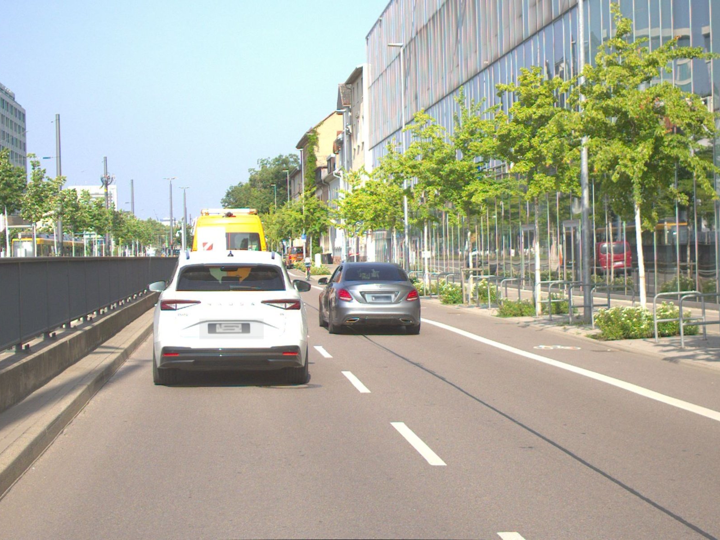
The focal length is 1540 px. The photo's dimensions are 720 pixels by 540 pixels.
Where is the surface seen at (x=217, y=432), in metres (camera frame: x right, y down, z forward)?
(-1.35, 1.52, 14.51)

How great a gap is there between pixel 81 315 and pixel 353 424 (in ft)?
23.8

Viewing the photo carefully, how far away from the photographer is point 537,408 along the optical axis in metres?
16.8

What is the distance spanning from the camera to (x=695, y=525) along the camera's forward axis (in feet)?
30.8

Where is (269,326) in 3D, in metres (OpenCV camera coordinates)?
(-1.01, 0.63, 17.08)

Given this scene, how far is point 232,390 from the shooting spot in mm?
18953

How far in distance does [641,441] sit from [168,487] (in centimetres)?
484

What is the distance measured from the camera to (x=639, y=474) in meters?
11.8

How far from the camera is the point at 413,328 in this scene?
2906 cm

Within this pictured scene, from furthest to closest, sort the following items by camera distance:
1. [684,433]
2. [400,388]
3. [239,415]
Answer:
[400,388]
[239,415]
[684,433]

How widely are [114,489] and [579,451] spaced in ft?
14.0

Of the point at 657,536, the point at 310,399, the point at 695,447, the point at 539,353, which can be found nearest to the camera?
the point at 657,536

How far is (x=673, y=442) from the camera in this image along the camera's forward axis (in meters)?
13.9

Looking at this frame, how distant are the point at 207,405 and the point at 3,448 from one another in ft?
16.8

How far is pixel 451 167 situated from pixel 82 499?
38.5 m

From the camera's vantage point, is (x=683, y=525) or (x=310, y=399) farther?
(x=310, y=399)

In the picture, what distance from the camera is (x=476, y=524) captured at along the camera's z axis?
9.54 meters

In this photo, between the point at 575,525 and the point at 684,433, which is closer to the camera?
the point at 575,525

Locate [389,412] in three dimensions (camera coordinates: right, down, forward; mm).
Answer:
(320, 1507, 16463)

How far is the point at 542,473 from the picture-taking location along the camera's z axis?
466 inches

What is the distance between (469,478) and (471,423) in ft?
12.7

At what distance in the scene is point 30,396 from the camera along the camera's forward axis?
14.9m

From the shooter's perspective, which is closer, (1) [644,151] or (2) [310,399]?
(2) [310,399]
